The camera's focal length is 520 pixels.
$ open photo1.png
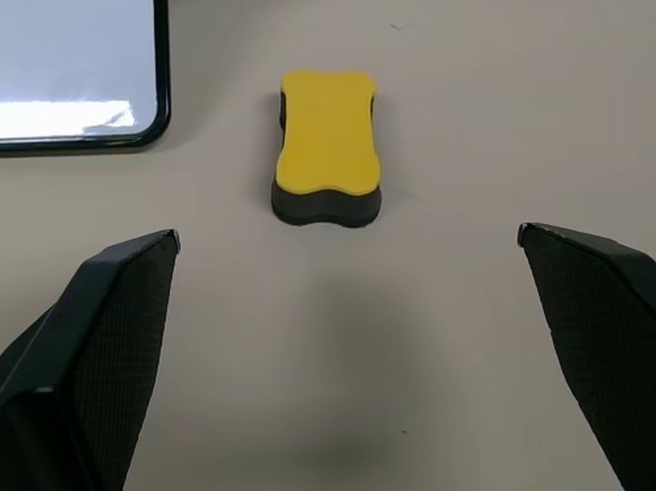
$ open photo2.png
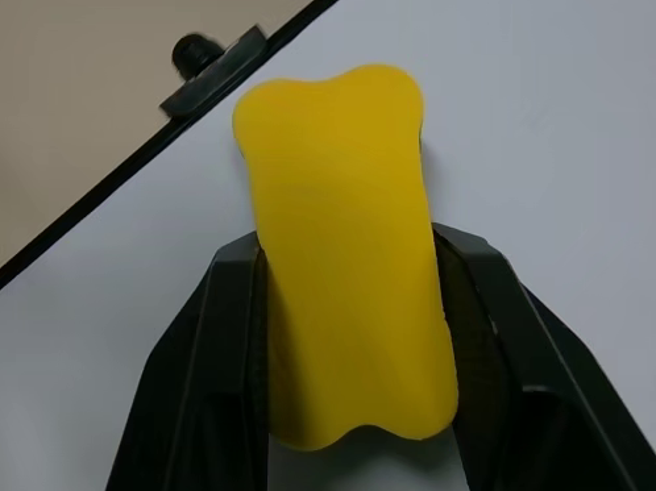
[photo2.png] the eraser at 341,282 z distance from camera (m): 0.085
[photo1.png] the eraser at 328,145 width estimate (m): 0.033
